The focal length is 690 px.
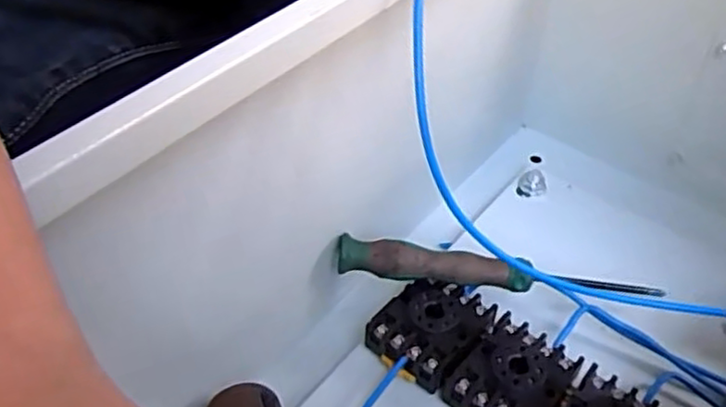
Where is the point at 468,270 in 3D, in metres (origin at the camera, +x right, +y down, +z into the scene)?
(0.050, 0.032, 0.326)

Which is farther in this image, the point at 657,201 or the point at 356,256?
the point at 657,201

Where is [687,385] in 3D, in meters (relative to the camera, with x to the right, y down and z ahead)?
(0.148, 0.083, 0.313)

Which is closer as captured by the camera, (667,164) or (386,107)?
(386,107)

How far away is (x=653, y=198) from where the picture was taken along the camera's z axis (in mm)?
429

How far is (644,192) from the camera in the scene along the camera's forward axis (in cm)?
43.0

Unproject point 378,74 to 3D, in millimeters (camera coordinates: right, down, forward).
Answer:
(6, -53, 283)

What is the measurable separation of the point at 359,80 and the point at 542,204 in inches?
7.31

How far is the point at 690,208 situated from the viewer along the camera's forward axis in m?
0.419

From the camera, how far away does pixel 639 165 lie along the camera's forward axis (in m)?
0.424

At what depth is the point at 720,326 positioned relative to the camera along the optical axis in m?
0.346

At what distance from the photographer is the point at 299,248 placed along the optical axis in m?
0.314

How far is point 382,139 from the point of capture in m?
0.314

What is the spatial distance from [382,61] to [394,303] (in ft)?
0.379

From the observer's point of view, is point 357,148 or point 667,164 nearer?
point 357,148

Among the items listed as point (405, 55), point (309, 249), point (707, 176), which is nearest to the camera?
point (405, 55)

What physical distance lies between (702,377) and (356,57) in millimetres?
214

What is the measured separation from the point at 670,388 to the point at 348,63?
0.209m

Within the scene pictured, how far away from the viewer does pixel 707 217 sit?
41.5 cm

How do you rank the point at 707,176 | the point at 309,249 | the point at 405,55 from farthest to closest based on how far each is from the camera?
the point at 707,176 → the point at 309,249 → the point at 405,55

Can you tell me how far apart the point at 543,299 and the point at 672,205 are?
13.0 centimetres

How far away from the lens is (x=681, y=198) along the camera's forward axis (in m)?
0.420

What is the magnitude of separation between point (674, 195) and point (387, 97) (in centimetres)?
22.4
